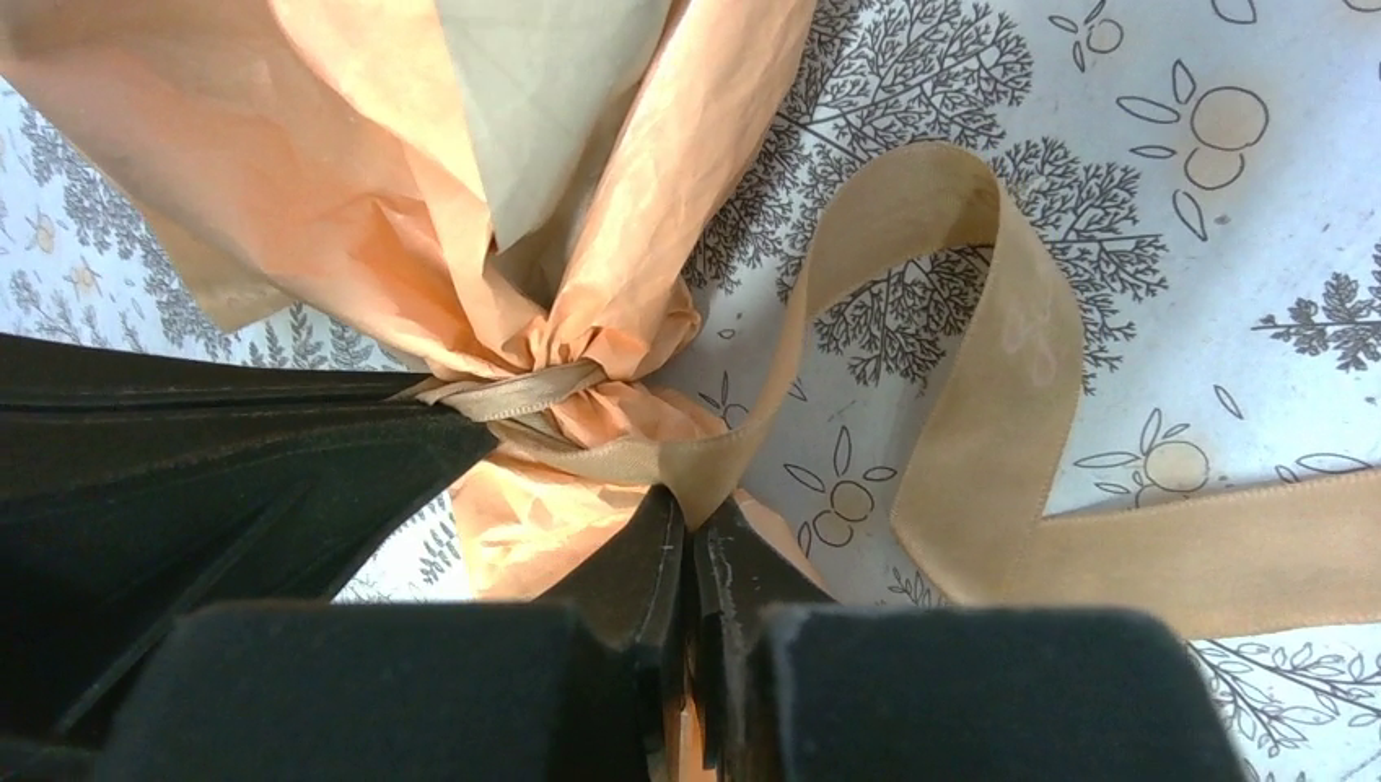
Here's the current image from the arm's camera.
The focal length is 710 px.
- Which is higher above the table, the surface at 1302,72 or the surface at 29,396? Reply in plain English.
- It's the surface at 29,396.
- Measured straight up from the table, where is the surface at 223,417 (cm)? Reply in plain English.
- It's 8.3 centimetres up.
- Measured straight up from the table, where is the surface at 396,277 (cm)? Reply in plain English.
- It's 5.0 centimetres up.
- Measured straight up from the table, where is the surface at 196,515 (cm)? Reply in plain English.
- It's 8.9 centimetres up.
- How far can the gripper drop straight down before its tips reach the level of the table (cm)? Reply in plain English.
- I'd estimate 1.8 centimetres.
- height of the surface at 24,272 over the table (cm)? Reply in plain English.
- It's 0.0 centimetres up.
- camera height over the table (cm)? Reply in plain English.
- The camera is at 14.8 centimetres.
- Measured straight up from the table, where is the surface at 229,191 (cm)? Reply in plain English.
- Its height is 6.4 centimetres.
